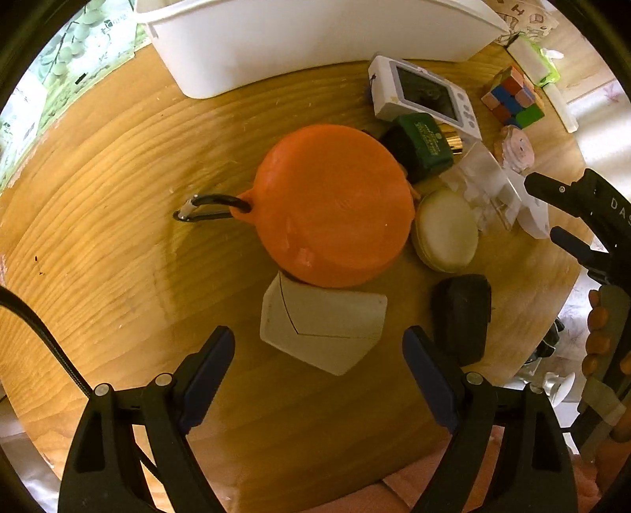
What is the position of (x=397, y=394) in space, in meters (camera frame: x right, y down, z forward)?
(0.055, 0.088, 0.139)

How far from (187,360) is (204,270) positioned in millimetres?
57

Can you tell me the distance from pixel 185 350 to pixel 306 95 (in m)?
0.180

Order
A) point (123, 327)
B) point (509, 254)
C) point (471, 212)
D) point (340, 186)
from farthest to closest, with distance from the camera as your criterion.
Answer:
1. point (509, 254)
2. point (471, 212)
3. point (123, 327)
4. point (340, 186)

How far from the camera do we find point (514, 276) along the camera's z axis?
0.160 metres

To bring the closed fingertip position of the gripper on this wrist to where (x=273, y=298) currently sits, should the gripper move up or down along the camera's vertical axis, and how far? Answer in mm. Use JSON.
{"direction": "up", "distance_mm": 20}

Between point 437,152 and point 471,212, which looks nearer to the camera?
point 437,152

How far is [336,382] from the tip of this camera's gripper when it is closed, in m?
0.039

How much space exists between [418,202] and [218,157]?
0.402 ft

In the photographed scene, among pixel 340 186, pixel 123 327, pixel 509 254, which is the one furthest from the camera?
pixel 509 254

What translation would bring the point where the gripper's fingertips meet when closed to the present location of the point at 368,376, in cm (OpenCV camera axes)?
(3.3, 3.5, 0.6)

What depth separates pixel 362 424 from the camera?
13.5 centimetres

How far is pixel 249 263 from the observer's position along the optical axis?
0.128 m

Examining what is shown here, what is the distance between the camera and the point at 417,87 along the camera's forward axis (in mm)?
121

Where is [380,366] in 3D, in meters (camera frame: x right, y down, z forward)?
(0.040, 0.064, 0.138)

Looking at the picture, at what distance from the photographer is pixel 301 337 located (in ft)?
0.352

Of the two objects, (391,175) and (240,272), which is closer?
(391,175)

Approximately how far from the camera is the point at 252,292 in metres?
0.128

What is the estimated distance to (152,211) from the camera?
11.9 cm

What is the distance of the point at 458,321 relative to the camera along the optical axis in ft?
0.402

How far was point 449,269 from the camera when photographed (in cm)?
13.0

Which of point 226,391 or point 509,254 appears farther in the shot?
point 509,254

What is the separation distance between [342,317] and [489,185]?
0.156m

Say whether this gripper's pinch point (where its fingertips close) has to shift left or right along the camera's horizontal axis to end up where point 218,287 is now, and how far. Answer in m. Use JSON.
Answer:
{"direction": "left", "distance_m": 0.053}

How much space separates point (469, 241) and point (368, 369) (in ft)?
0.337

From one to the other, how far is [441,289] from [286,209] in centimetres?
10.4

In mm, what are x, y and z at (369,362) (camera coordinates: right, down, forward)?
(33, 60, 137)
